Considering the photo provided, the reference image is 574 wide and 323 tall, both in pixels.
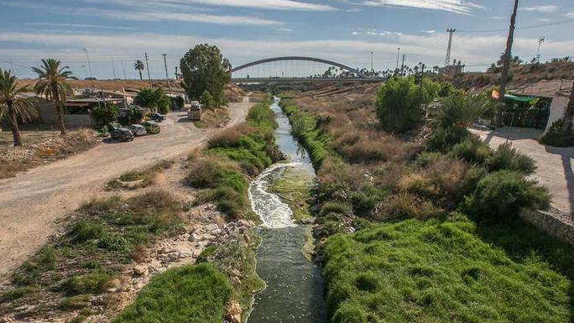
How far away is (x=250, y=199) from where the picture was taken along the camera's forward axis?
25038mm

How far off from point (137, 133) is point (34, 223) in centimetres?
2644

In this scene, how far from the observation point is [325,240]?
17888mm

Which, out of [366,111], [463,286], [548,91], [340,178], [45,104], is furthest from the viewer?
[366,111]

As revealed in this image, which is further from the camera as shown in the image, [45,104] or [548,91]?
[45,104]

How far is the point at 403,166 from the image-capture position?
25288mm

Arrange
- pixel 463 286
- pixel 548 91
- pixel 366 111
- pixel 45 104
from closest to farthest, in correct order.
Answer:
1. pixel 463 286
2. pixel 548 91
3. pixel 45 104
4. pixel 366 111

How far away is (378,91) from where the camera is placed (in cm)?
4131

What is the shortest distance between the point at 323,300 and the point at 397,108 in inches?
1209

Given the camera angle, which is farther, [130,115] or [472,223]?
[130,115]

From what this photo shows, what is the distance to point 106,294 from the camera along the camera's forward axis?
1251 centimetres

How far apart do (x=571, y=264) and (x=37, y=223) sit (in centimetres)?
2615

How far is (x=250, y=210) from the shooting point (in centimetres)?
2245

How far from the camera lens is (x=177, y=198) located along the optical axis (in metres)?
21.9

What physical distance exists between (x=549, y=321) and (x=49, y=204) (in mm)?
26195

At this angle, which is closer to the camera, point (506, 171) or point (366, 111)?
point (506, 171)

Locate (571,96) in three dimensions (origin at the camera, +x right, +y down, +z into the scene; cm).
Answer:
(2217, -499, 2401)

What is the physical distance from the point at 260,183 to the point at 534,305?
71.3 ft

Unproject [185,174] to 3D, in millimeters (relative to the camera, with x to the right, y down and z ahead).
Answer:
(-8659, 1209, 27135)

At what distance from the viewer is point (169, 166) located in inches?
1147

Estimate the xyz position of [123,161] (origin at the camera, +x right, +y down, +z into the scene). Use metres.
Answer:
(-15.75, 0.07, 30.76)

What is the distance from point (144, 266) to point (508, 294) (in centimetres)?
1535

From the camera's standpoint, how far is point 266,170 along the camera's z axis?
32910mm
